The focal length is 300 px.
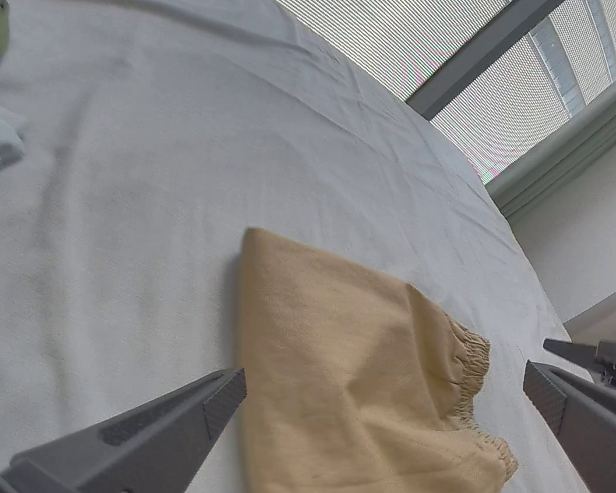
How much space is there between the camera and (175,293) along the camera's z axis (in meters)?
0.197

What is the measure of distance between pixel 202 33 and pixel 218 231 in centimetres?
34.5

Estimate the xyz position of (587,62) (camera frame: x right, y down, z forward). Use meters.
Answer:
(1.424, -0.971, 0.963)

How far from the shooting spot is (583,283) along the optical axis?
4.264 feet

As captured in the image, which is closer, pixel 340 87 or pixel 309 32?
pixel 340 87

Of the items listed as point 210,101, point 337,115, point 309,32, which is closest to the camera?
point 210,101

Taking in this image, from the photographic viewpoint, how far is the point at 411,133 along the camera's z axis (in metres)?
0.838

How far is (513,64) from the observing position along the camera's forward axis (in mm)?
1033

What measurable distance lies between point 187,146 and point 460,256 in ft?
1.552

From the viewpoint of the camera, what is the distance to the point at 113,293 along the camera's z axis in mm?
172

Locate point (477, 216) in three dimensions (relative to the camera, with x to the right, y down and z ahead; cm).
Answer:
(47.6, -8.2, 76.3)

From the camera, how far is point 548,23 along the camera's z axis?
0.850 m

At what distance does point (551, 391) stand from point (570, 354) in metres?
0.234

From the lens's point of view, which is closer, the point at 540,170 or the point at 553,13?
the point at 553,13

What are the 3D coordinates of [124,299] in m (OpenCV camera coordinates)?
(-0.112, 0.033, 0.174)

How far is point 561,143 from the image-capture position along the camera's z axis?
4.040ft

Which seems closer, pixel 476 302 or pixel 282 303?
pixel 282 303

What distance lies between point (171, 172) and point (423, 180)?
54.8 centimetres

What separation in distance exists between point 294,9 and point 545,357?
131.5cm

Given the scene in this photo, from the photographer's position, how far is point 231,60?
1.299 feet

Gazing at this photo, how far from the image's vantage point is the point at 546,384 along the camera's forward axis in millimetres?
67

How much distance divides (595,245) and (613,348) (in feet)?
6.106

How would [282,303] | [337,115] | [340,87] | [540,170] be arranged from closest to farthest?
1. [282,303]
2. [337,115]
3. [340,87]
4. [540,170]
